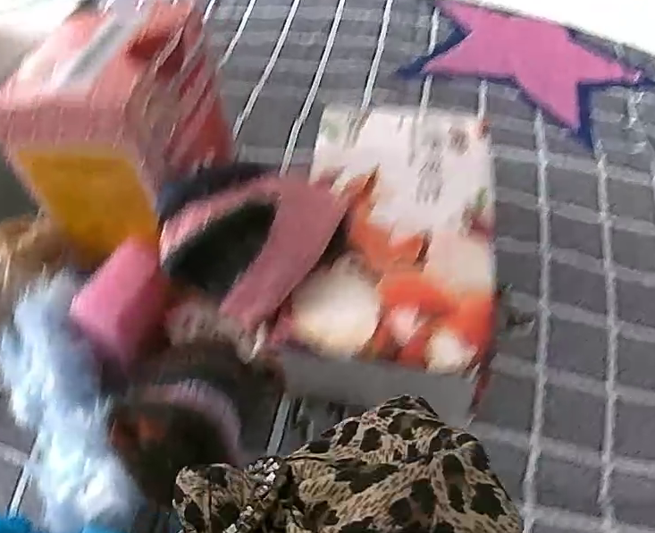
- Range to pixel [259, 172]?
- about 22.2 centimetres
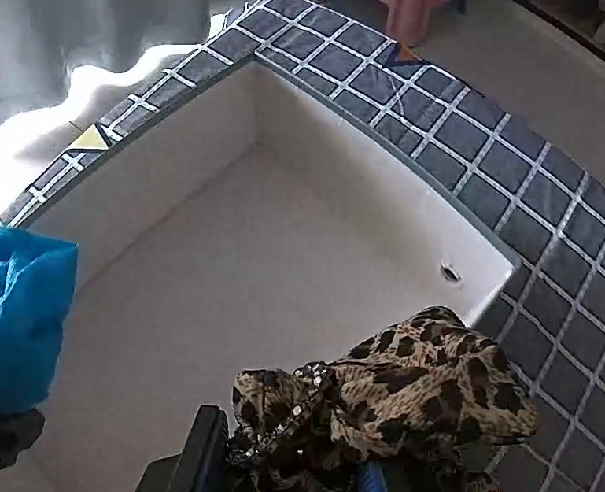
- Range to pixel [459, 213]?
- about 24.5 centimetres
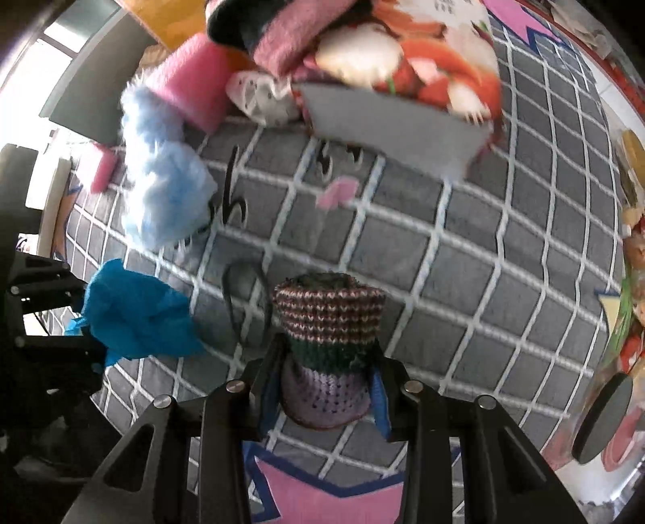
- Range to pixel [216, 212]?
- about 14.3 centimetres
